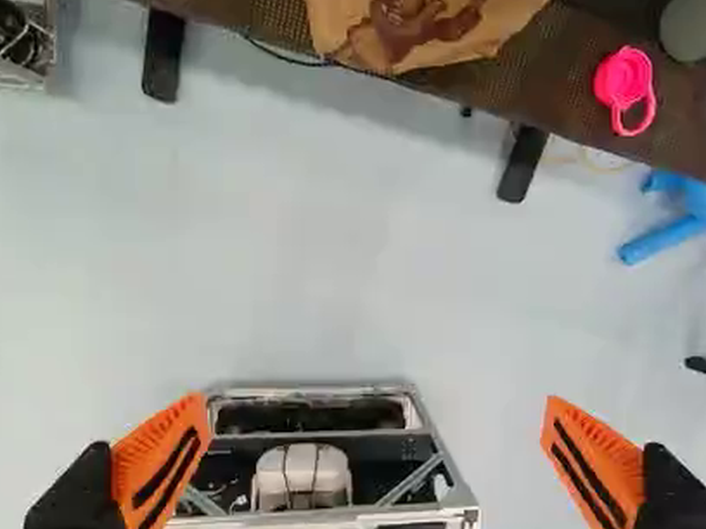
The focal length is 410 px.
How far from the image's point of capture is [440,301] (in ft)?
3.74

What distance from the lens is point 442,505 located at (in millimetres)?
623

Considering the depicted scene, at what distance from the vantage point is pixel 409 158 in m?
1.09

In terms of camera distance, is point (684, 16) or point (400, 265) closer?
point (684, 16)

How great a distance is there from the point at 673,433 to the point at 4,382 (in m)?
2.00

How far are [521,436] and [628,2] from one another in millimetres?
1132

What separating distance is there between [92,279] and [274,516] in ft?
2.65

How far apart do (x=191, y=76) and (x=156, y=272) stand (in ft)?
1.55

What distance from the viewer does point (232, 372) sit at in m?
1.12

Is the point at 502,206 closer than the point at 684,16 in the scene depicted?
No

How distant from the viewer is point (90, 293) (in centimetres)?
108.1

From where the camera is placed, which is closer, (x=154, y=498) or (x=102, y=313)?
(x=154, y=498)

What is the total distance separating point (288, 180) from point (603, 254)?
89.7cm

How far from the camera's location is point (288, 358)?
3.708ft

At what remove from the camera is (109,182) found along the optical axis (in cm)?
105.5

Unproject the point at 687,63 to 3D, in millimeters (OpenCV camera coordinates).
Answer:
(368, -221, 456)

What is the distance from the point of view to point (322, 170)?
1.08 meters

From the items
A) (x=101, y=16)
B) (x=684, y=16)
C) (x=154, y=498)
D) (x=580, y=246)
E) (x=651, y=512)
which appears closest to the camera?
(x=651, y=512)

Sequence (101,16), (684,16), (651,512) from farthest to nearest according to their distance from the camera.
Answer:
(101,16) → (684,16) → (651,512)

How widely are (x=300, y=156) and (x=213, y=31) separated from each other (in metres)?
0.33

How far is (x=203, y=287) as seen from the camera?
1.10 metres

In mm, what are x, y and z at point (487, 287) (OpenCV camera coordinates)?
(379, 68, 1143)

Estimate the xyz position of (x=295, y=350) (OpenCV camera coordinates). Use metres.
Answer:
(-0.157, 0.239, 1.129)
